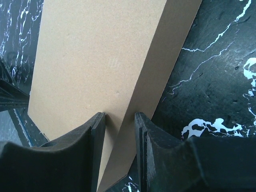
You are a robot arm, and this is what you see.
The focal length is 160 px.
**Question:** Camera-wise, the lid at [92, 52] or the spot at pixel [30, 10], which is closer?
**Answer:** the lid at [92, 52]

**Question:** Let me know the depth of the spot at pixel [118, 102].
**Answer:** 5.4 inches

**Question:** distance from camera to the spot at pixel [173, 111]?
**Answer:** 6.7 inches

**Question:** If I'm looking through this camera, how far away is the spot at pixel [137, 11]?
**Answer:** 4.8 inches

